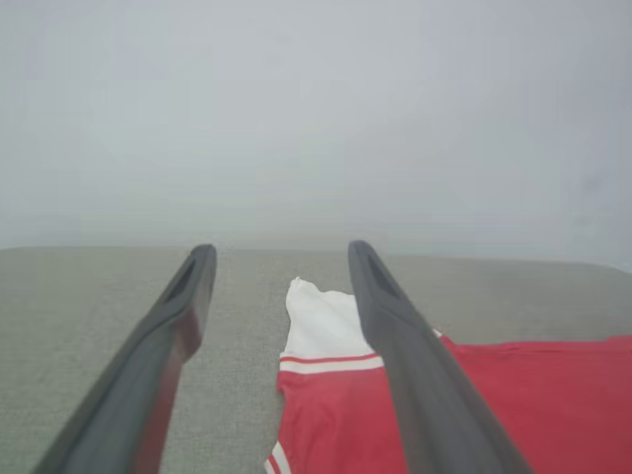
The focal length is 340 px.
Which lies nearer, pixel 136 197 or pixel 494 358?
pixel 494 358

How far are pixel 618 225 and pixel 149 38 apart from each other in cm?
108.7

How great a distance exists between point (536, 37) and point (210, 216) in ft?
2.148

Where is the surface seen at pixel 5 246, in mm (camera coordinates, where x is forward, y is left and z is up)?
(586, 582, -20)

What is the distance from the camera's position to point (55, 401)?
0.240 metres

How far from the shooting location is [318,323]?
13.73 inches

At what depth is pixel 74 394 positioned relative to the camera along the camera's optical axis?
24.7cm

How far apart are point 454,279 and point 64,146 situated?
2.094ft

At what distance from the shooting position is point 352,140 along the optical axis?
599 millimetres

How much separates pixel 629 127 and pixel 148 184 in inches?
38.13

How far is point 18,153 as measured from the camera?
0.511 meters

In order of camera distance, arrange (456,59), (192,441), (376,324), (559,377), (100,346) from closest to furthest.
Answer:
(376,324) → (192,441) → (100,346) → (559,377) → (456,59)

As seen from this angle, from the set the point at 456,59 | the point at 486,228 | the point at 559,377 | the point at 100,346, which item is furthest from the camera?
the point at 486,228

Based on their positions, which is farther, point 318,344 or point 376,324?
point 318,344

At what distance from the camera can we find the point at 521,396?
30.8cm

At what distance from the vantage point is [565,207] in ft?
2.532

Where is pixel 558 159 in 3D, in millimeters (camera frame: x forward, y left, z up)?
(705, -503, 160)

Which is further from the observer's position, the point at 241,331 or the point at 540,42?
the point at 540,42

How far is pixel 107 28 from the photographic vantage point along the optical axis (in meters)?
0.451

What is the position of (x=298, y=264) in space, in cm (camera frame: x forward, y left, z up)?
(45.8, 2.4, -3.7)

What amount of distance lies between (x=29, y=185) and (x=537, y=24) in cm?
91.1

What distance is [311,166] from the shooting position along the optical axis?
1.994 feet

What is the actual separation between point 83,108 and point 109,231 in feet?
0.723
